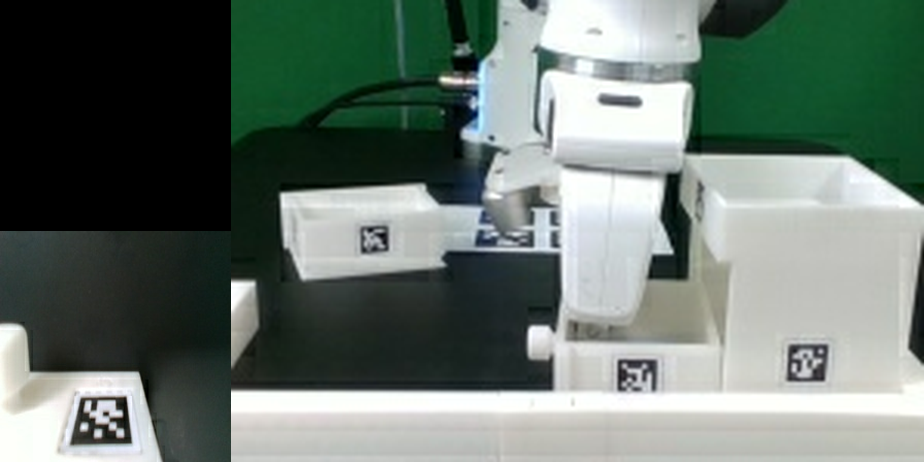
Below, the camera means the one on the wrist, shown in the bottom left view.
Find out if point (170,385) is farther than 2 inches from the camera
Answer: Yes.
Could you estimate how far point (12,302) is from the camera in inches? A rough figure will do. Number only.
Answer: 3
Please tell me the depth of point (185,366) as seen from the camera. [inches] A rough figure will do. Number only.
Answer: 3
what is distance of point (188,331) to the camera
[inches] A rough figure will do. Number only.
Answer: 3
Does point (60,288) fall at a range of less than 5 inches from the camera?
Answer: Yes.
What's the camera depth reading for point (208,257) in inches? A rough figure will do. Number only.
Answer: 3
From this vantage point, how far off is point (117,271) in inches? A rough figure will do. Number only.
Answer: 3
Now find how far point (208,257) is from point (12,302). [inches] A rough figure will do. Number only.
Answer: 4
